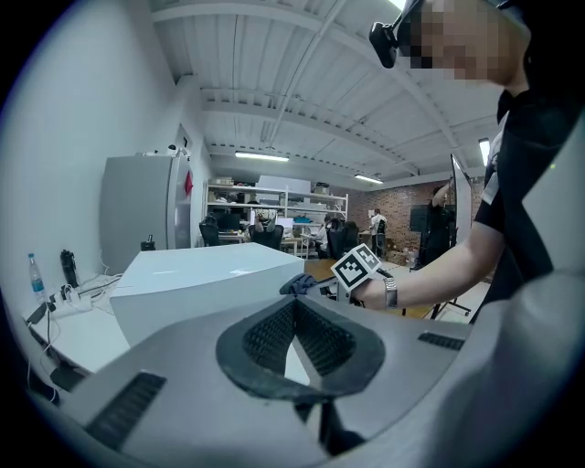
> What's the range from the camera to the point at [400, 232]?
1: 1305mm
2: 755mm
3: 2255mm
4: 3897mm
4
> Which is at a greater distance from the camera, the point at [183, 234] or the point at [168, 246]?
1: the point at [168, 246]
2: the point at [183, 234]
2
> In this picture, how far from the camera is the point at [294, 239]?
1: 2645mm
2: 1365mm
1
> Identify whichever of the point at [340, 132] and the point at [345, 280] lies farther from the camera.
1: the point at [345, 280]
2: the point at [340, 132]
2
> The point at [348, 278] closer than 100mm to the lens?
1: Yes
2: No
2
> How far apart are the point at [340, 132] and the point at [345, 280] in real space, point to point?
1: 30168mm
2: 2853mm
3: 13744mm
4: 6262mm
2
